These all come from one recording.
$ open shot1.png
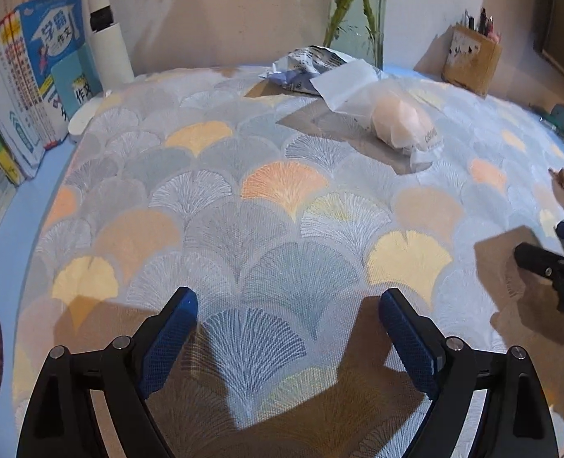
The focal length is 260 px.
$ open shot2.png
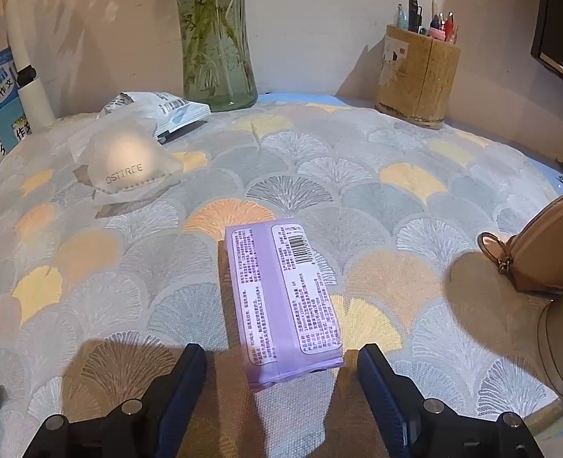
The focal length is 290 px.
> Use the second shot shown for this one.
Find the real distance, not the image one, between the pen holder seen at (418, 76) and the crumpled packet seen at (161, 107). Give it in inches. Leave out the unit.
10.7
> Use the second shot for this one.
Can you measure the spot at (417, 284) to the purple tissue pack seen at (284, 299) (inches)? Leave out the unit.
3.2
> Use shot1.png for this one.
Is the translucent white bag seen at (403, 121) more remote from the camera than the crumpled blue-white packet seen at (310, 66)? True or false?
false
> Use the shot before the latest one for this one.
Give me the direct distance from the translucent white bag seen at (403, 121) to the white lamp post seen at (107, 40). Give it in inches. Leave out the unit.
13.8
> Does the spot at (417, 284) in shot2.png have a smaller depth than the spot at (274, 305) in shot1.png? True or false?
false
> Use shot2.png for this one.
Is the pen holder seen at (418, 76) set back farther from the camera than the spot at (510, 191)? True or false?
true
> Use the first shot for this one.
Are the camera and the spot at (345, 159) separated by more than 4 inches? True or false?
true
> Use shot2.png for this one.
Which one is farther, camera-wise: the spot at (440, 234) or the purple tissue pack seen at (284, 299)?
spot at (440, 234)
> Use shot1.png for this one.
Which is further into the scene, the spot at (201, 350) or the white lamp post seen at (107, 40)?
white lamp post seen at (107, 40)
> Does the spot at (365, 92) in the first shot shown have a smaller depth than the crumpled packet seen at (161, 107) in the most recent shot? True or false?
true
